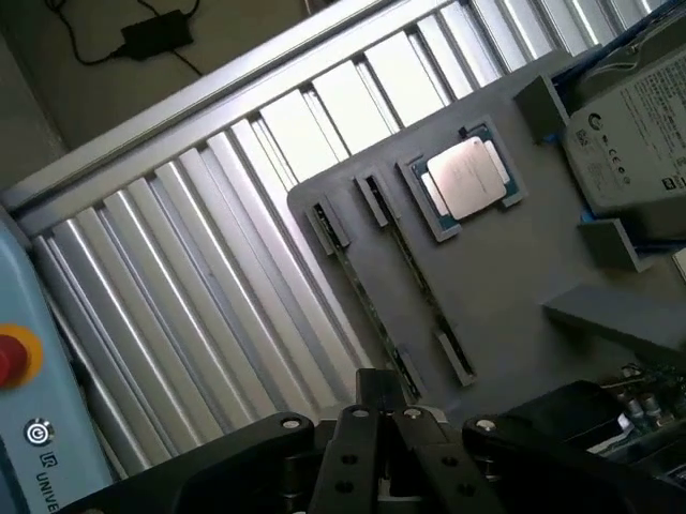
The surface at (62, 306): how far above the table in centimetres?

0.0

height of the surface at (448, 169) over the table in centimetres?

2.3

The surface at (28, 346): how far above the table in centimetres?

4.5

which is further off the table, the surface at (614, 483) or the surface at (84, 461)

surface at (614, 483)

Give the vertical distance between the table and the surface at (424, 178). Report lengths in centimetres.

2.1

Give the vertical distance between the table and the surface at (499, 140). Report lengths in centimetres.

1.9

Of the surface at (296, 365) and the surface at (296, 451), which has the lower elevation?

surface at (296, 365)

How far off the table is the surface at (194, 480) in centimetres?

20.8

